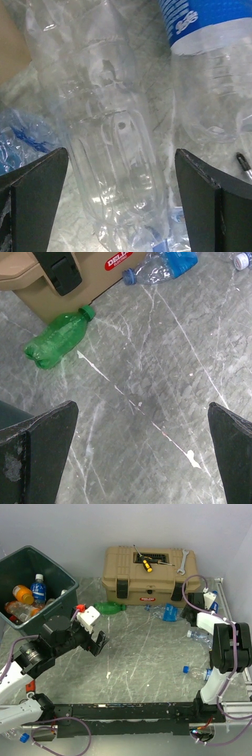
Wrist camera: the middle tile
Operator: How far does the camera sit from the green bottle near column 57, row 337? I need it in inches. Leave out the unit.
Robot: 16.9
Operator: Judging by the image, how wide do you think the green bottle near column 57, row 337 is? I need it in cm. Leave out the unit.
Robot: 6.2
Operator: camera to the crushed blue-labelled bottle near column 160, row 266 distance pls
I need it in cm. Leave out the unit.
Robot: 50.3
